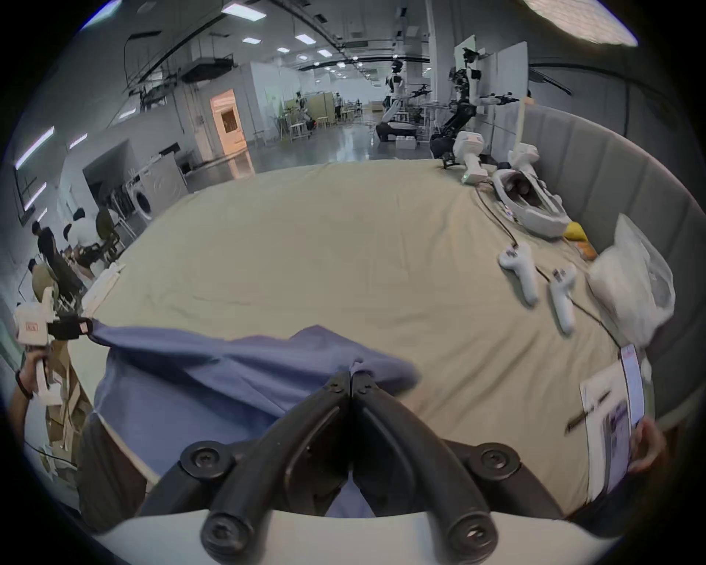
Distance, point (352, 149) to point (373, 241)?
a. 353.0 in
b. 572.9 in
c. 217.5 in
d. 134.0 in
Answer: d
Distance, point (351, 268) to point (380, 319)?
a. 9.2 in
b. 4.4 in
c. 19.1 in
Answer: b
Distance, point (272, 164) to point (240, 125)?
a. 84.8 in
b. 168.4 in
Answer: b
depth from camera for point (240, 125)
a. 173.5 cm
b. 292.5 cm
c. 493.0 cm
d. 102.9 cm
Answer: c
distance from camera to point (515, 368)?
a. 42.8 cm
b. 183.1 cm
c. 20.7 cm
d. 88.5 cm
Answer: c
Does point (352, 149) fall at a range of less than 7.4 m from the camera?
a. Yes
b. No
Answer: a
